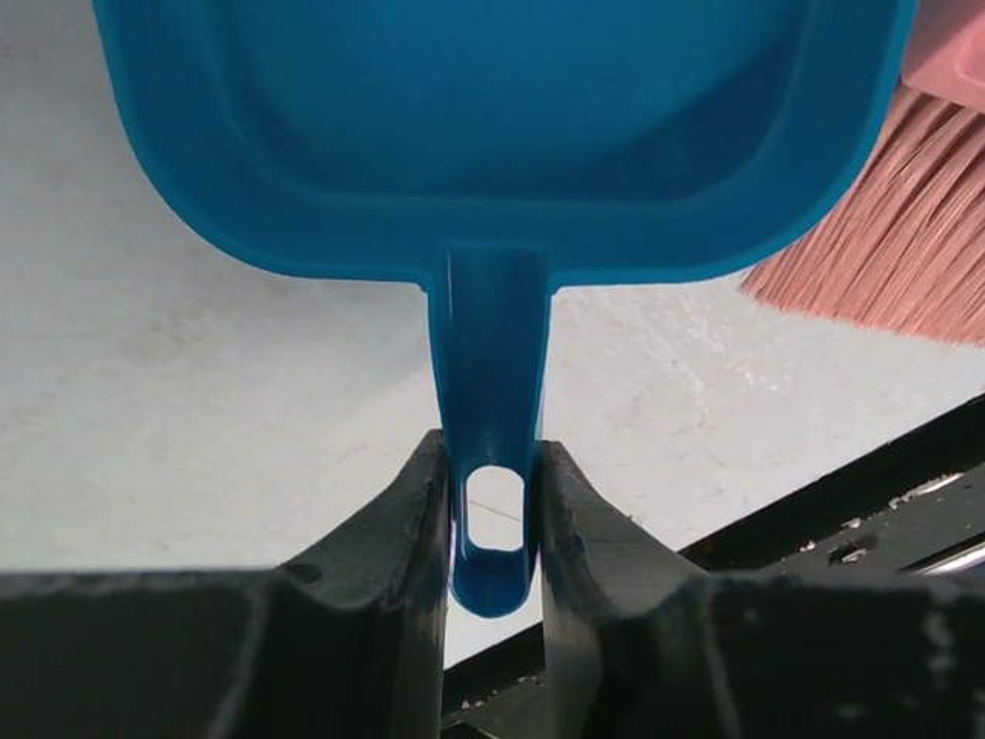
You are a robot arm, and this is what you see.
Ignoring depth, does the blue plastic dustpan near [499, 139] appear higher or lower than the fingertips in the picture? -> Higher.
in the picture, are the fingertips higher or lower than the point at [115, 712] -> Higher.
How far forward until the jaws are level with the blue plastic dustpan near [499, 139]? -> 0.036 m.
